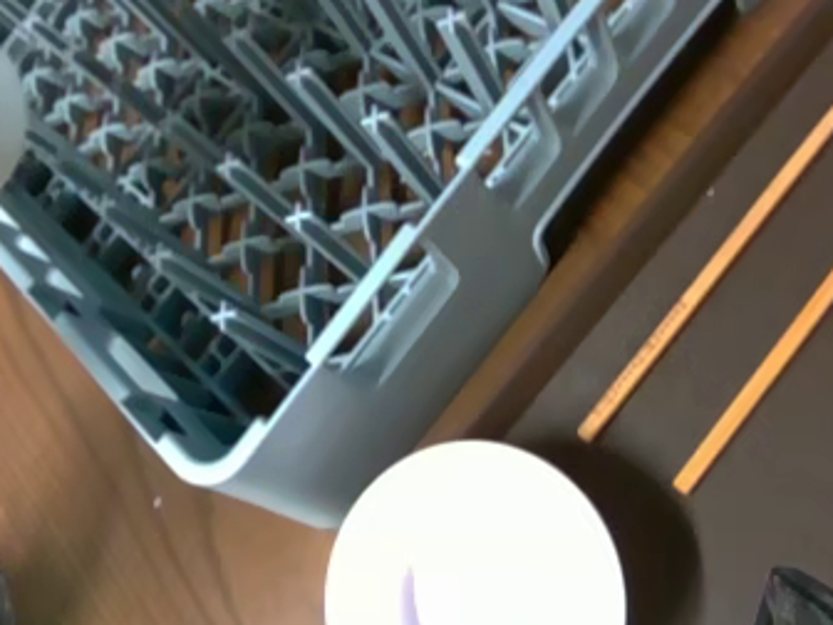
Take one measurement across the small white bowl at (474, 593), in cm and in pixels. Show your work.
Physical size ≈ 11.8 cm
Edges: (326, 606), (623, 606)
Size in the image = 623 − 326 = 297 px
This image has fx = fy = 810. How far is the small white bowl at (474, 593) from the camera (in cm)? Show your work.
Distance = focal length × physical size / size in the image = 810 × 11.8 / 297 = 32.2 cm
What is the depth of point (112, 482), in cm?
46.4
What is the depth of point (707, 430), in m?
0.33
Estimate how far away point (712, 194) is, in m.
0.36
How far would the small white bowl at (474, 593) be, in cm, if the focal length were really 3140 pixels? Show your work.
Distance = focal length × physical size / size in the image = 3140 × 11.8 / 297 = 124.8 cm
